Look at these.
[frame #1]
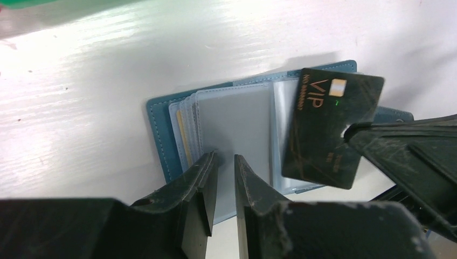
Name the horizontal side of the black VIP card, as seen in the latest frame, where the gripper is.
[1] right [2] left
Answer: 2
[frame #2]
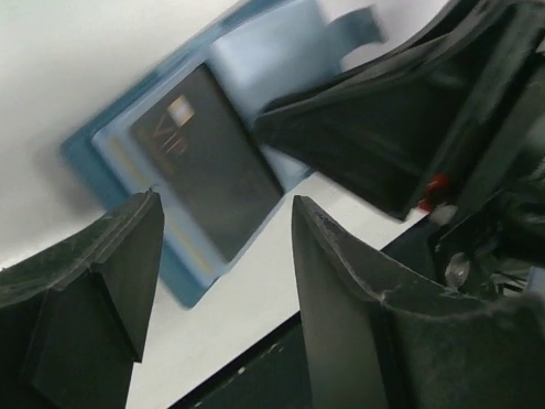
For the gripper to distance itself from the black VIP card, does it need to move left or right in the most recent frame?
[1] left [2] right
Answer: 2
